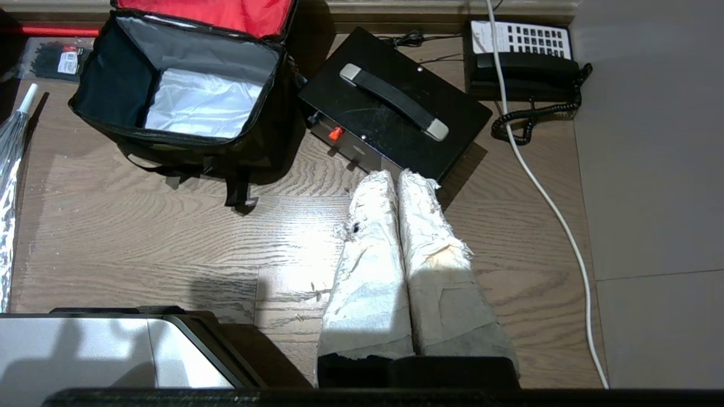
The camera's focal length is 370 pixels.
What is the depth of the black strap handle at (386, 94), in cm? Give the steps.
Physical span ~ 20.1 cm
Endpoints: (344, 66), (447, 134)
Apparent span = sqrt((447 - 344)**2 + (134 - 66)**2) = 123 px
Depth = focal length * physical span / apparent span = 370 * 20.1 / 123 = 60.5 cm
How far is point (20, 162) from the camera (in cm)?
71.4
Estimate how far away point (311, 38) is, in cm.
78.1
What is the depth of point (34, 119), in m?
0.74
